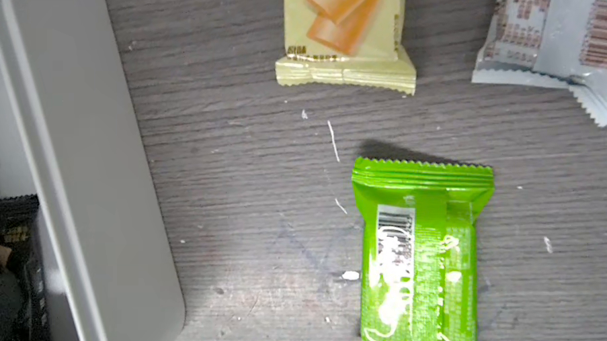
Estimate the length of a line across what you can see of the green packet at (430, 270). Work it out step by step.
True span: about 4.4 cm
Opposite edges: (363, 267), (475, 272)
Span in pixels = sqrt((475 - 363)^2 + (272 - 267)^2) = 112 px
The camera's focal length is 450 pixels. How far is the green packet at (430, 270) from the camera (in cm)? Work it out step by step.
Depth = focal length * true span / span in pixels = 450 * 4.4 / 112 = 17.7 cm
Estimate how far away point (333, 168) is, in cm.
19.3
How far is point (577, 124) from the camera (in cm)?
17.1
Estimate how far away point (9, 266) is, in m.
0.213
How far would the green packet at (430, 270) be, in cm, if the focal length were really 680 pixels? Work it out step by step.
Depth = focal length * true span / span in pixels = 680 * 4.4 / 112 = 26.7 cm
